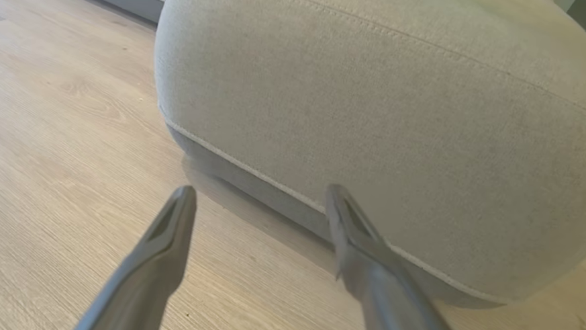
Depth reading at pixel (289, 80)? 36.0 centimetres
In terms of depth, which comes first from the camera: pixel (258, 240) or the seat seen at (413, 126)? the seat seen at (413, 126)
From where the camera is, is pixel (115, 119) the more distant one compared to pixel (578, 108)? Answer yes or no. yes
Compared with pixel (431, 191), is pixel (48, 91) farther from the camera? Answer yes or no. yes
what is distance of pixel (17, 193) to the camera 46.6 centimetres
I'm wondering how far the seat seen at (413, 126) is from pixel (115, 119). 58.0 centimetres
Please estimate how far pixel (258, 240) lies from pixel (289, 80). 26.7 centimetres
